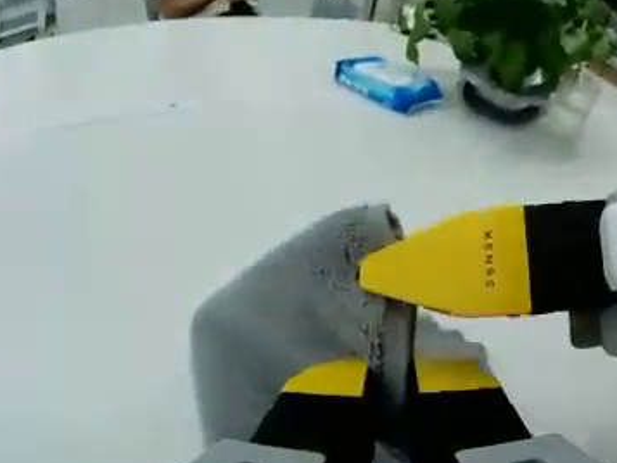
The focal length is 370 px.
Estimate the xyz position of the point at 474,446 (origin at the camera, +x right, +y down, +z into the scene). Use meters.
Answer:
(0.032, 0.047, 0.062)

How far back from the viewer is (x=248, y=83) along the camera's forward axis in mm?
559

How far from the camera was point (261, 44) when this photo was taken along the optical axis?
73.0cm

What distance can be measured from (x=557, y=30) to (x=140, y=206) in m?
0.592

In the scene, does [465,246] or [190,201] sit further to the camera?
[190,201]

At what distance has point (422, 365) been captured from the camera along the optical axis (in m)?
0.099

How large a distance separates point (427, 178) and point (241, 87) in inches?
13.08

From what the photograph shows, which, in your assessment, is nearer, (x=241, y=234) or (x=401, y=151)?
(x=241, y=234)

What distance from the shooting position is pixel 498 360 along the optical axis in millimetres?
240

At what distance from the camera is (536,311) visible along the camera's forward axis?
7.3 cm

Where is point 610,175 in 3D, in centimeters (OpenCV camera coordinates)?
(52.2, -9.0, 47.5)

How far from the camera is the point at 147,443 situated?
0.185 meters

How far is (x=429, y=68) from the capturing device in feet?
2.383

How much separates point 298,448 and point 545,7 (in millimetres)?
584

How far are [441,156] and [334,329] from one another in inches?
15.31

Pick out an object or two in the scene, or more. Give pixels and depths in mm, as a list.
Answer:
- potted green plant (517, 21): 418 mm
- white table (76, 228): 303 mm
- blue wipes packet (389, 82): 534 mm
- grey towel (279, 323): 131 mm

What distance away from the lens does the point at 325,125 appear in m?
0.477

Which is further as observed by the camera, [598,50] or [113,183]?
[598,50]
